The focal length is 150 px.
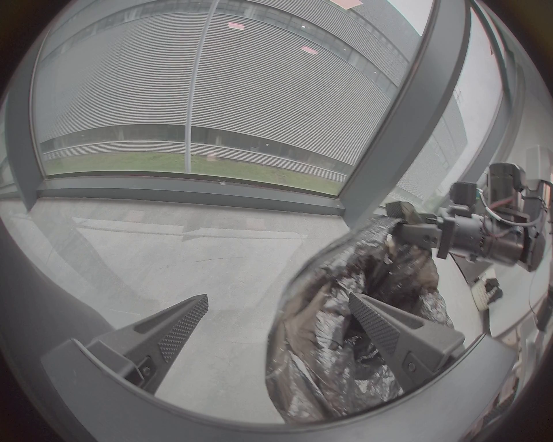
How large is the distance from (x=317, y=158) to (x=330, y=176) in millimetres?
111

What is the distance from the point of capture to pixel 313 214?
0.600 metres

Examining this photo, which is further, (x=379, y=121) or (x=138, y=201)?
(x=379, y=121)

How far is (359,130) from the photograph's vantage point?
45.6 centimetres

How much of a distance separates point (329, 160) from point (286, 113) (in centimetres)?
24.6

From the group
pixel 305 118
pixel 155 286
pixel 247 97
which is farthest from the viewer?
pixel 305 118

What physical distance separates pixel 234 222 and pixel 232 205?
0.069 metres

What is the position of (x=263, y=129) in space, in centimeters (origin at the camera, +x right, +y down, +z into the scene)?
(-3.9, -27.7, 40.2)

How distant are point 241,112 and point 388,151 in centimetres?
51.0

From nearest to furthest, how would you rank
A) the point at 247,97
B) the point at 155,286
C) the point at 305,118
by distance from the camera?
the point at 155,286 → the point at 247,97 → the point at 305,118

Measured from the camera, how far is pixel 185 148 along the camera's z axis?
0.382 m

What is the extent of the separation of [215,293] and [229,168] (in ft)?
1.247

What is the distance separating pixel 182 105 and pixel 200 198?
272mm

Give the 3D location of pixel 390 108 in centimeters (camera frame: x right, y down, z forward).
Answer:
(42.6, -42.2, 38.6)

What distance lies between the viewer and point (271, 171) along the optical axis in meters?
0.518

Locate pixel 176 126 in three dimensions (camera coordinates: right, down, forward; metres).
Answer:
(-0.282, -0.269, 0.326)

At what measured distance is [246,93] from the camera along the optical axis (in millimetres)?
316

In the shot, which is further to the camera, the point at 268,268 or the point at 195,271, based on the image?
the point at 268,268

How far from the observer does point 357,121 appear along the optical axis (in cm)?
42.9

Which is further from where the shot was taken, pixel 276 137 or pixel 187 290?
pixel 276 137

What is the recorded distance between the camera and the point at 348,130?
0.450m

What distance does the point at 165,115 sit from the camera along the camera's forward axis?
295mm

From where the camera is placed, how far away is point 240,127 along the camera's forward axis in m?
0.384
